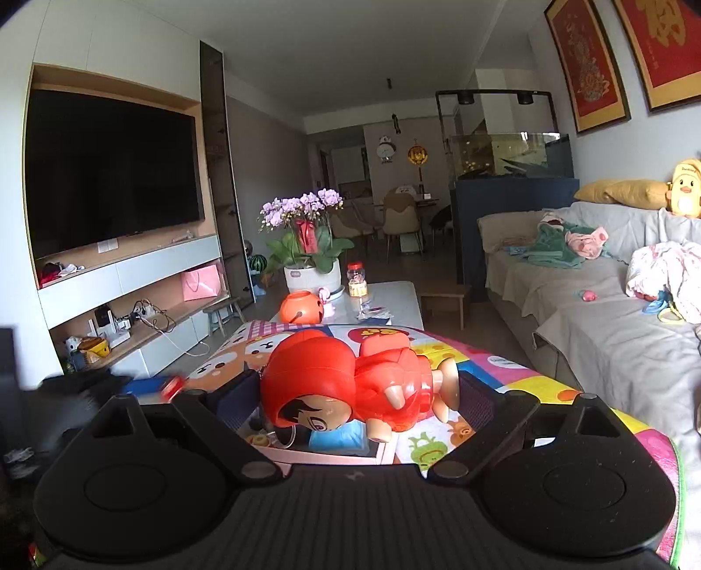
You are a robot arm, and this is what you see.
Q1. What's the range from the camera to the tabletop at x=504, y=368?
A1. Approximately 0.48 meters.

Q2. What's the depth to the spot at pixel x=548, y=76?
A2. I'd estimate 1.89 meters.

Q3. Looking at this photo, would you say the spot at pixel x=364, y=194 is nearer to the camera than the spot at pixel x=602, y=301? Yes or no?
A3. No.

Q4. How far off is the tabletop at x=504, y=368 from the spot at pixel x=548, y=76?
A4. My estimate is 2.75 meters.

Q5. Report the depth value at the spot at pixel x=225, y=128.
A5. It's about 2.68 meters away.

